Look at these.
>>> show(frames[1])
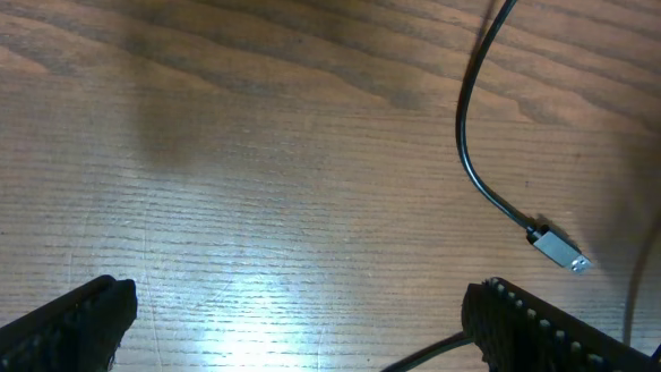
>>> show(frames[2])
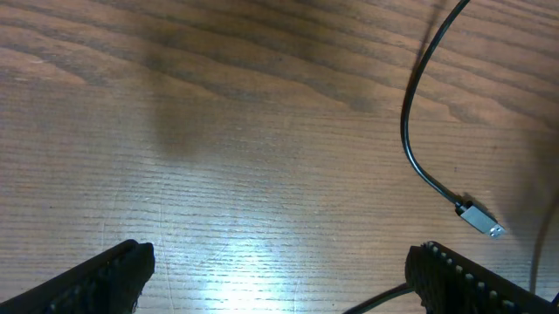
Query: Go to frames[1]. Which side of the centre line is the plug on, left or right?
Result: Right
